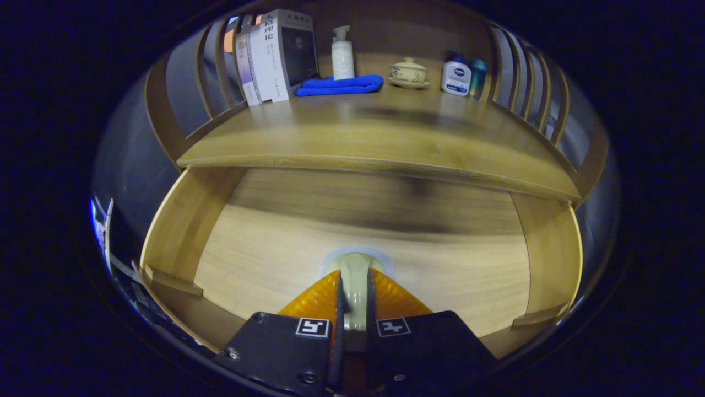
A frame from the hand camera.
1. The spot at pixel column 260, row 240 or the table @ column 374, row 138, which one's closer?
table @ column 374, row 138
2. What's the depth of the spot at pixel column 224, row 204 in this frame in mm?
240
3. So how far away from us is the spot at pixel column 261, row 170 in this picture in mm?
291
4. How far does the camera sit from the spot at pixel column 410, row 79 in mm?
242
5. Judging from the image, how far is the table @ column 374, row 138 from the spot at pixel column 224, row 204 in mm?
274
